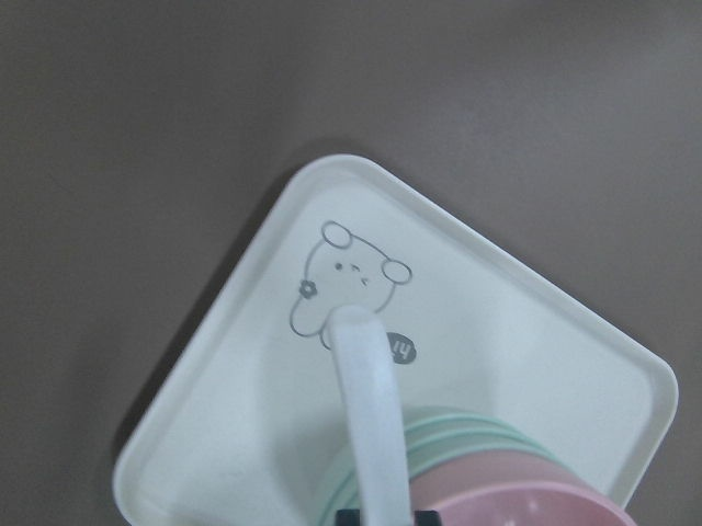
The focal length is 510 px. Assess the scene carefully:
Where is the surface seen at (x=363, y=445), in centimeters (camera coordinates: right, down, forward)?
(0.3, 5.0, 14.3)

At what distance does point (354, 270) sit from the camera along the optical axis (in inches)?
11.01

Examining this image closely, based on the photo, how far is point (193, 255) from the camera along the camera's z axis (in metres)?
0.255

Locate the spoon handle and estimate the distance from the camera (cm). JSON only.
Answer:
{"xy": [369, 415], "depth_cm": 14.2}

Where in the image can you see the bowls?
[473,438]

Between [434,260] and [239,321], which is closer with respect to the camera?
[239,321]

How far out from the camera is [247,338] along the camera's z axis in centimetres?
26.6

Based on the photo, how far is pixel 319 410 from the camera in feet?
0.924

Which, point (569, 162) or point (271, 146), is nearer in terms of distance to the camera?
point (271, 146)

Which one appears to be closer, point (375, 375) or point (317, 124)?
point (375, 375)

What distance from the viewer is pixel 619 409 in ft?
1.135

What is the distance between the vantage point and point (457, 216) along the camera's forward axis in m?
0.297

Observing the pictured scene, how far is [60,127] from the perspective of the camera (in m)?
0.232

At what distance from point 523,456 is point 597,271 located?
0.481 ft

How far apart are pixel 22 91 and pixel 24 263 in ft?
0.253

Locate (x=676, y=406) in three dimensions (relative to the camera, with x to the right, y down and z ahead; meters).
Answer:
(0.225, 0.097, 0.352)

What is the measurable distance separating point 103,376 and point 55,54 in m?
0.151

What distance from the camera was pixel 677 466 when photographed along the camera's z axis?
1.218ft

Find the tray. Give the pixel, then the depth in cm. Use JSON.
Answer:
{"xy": [241, 415], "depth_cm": 26.9}

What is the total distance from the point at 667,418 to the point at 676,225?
134mm
